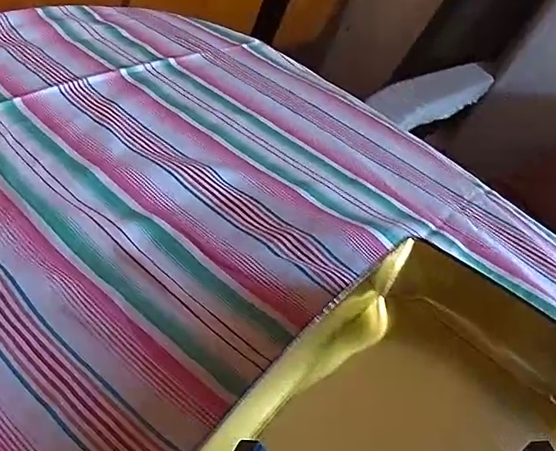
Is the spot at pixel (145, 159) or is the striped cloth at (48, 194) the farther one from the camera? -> The spot at pixel (145, 159).
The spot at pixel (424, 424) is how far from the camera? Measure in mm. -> 258 millimetres.
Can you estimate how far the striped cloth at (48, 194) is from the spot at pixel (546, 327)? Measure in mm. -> 328 millimetres.
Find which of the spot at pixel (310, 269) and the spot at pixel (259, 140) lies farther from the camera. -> The spot at pixel (259, 140).
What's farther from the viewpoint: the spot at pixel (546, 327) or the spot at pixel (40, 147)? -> The spot at pixel (40, 147).
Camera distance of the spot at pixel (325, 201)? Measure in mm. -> 400 millimetres.
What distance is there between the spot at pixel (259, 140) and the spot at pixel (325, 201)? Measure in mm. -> 89 millimetres.
